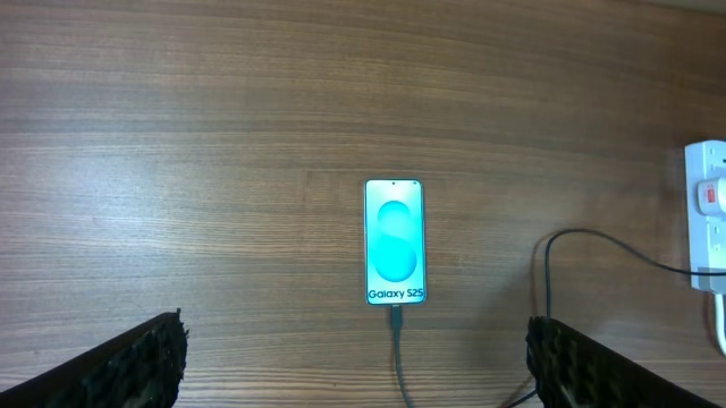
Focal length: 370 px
Edge to edge, the phone spans 0.069 m.
The length of the phone is about 0.143 m.
The phone sits 0.437 m from the camera.
